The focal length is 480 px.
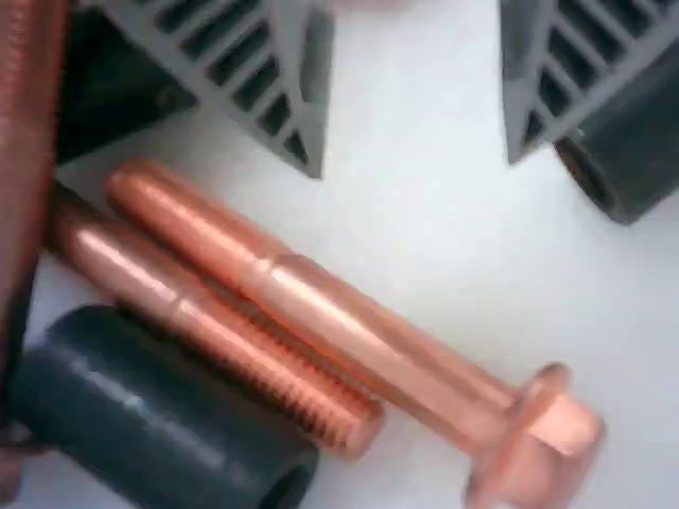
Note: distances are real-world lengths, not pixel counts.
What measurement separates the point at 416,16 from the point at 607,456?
0.578ft

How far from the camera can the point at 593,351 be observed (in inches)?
6.89

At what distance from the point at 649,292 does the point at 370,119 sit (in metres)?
0.116

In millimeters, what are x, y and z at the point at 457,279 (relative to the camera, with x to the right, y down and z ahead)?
(41, 9, 166)

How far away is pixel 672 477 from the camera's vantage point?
0.190m

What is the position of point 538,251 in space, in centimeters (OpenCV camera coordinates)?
(6.8, -0.1, 16.4)

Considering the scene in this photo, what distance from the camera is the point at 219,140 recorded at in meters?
0.150

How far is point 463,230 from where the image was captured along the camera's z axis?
162mm

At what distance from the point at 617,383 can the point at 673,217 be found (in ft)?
0.207

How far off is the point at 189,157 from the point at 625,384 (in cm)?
17.5

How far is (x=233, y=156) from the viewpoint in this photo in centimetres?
15.2

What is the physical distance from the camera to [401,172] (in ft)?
0.509

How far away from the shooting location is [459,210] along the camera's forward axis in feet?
0.523

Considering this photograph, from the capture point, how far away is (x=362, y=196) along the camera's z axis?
0.157m

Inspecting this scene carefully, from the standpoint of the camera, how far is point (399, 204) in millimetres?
158

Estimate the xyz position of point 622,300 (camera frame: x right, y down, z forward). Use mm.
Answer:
(100, 16, 170)

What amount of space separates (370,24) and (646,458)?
0.624 feet

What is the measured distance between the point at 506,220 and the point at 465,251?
0.056 feet
